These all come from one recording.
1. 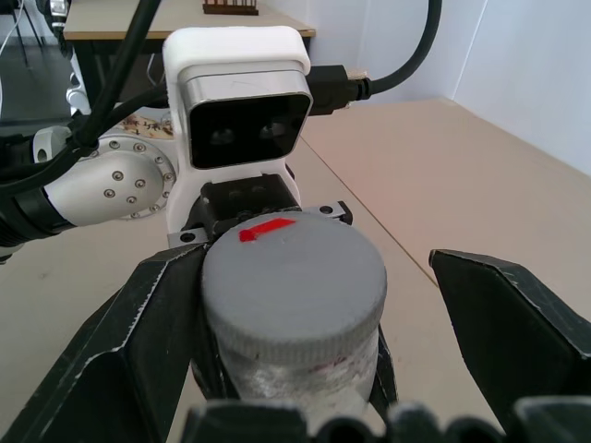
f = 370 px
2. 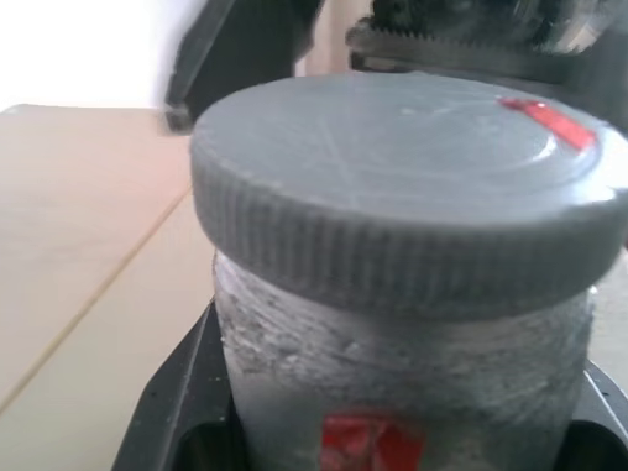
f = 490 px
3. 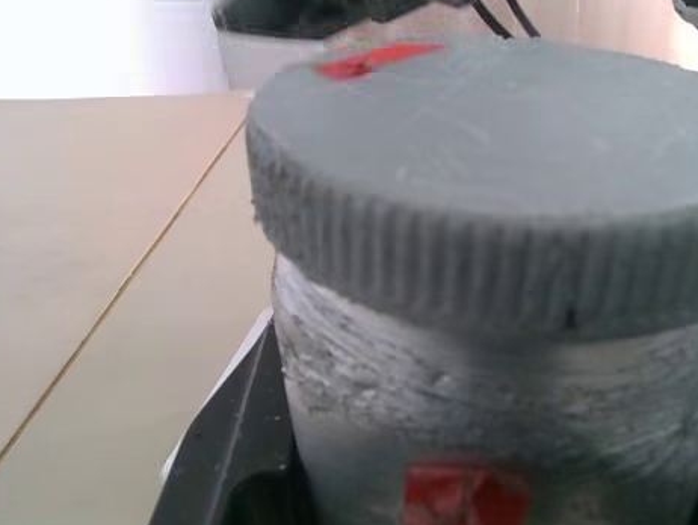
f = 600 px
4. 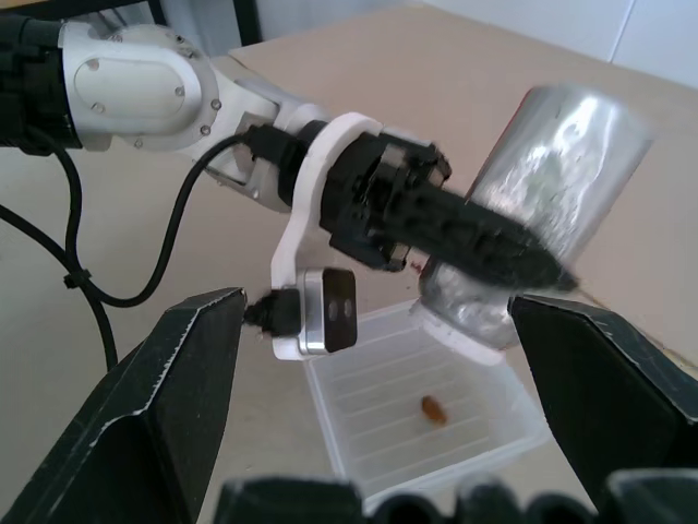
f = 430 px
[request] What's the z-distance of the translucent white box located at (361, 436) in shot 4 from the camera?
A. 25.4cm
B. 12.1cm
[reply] A
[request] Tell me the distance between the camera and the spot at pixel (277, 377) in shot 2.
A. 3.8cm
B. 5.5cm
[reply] B
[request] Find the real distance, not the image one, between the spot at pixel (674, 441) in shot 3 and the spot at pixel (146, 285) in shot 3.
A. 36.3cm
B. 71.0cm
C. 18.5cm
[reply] A
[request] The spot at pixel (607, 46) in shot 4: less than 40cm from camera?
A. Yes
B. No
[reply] B
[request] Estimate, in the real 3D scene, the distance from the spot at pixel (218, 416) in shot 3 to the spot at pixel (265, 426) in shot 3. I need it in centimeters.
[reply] 0.6cm
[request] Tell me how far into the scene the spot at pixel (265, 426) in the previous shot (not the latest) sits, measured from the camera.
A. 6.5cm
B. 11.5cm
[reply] A
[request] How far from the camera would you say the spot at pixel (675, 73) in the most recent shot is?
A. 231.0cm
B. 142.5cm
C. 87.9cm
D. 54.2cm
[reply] D
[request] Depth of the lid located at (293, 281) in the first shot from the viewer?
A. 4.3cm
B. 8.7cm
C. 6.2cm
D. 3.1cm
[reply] B
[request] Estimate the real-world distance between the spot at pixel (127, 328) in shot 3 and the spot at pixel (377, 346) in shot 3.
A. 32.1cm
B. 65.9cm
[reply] A
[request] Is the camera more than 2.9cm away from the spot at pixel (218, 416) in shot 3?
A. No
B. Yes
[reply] B
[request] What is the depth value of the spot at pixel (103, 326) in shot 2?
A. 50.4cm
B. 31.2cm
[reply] B
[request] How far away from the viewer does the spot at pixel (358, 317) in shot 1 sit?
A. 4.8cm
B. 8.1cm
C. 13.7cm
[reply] B
